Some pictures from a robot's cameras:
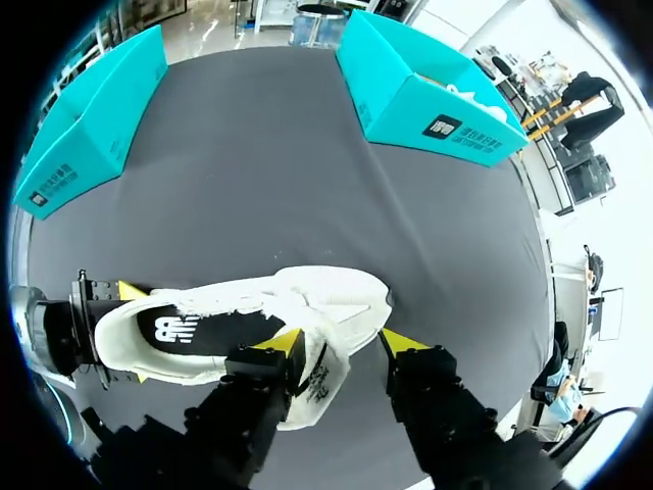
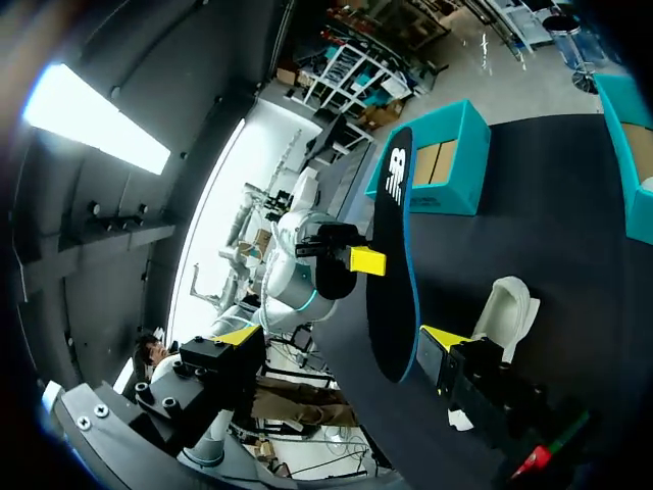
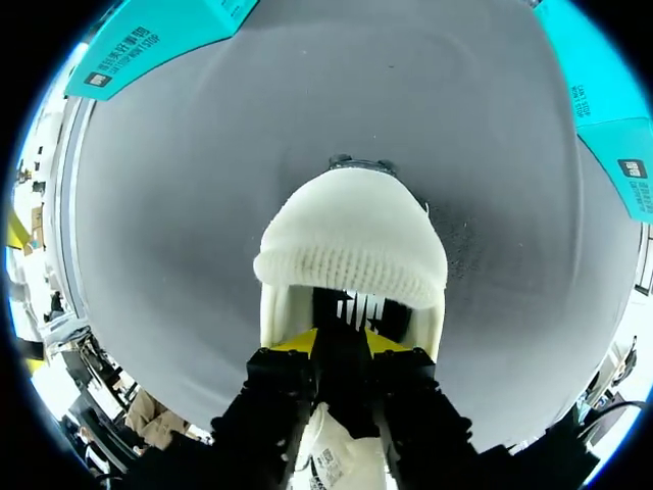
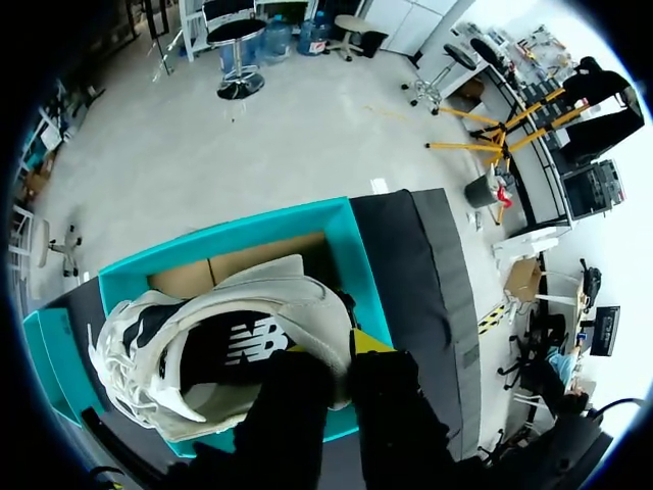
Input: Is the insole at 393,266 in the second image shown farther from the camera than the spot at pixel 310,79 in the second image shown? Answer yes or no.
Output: no
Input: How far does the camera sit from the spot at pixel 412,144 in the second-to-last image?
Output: 0.134 m
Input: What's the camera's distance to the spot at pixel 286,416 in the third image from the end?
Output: 1.057 m
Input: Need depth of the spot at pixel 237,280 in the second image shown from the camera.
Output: 1.674 m
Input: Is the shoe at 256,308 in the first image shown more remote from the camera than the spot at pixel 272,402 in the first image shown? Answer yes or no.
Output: yes
